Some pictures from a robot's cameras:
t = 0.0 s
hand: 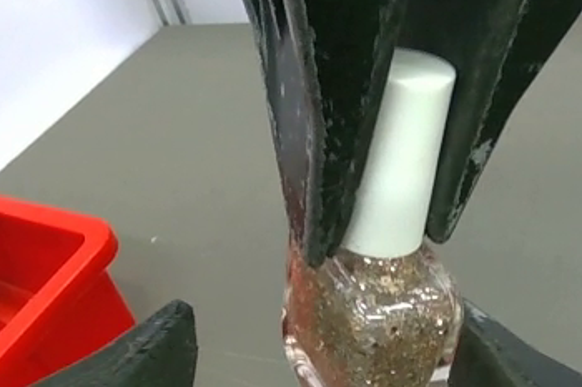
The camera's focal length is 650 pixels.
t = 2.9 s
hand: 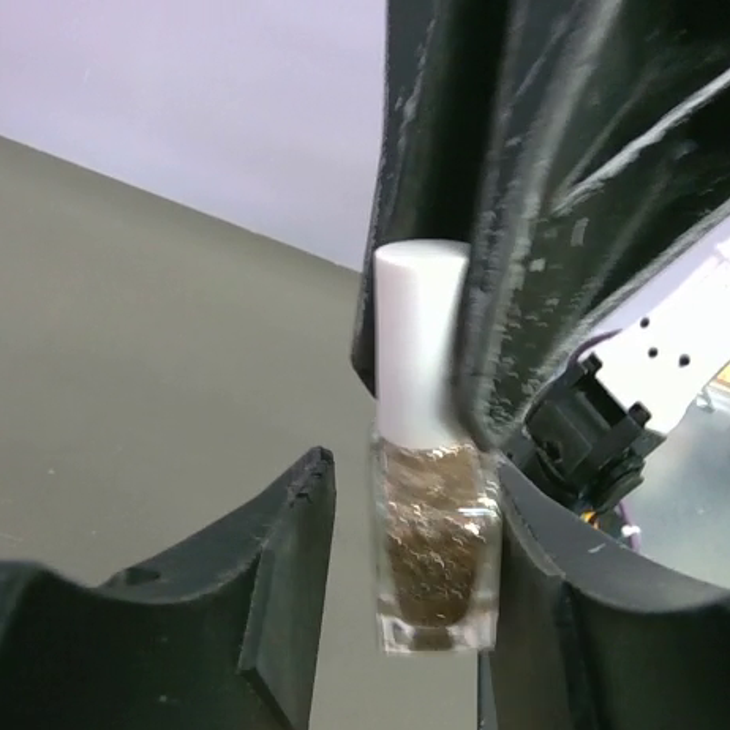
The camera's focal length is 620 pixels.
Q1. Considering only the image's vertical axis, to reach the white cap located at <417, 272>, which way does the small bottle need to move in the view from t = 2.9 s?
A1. Up

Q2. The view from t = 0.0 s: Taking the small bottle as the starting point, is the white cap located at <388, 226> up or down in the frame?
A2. Up

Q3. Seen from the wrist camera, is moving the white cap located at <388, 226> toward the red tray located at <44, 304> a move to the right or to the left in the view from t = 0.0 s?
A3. Left

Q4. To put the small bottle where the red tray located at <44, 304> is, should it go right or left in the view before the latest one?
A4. Left

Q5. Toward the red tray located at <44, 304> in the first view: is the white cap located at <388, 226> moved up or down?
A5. Down

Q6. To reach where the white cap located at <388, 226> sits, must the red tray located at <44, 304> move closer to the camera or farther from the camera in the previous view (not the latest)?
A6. Closer

